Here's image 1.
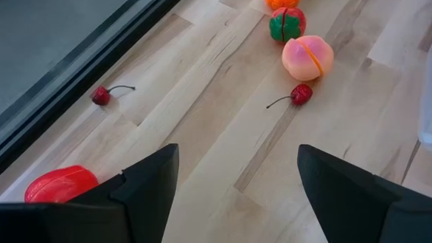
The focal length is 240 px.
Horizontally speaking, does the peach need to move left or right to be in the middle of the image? Left
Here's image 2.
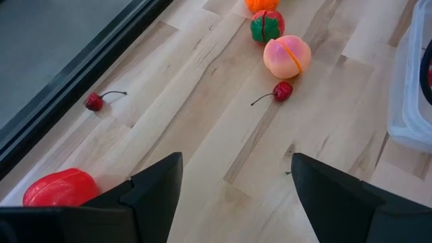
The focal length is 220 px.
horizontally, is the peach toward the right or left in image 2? Right
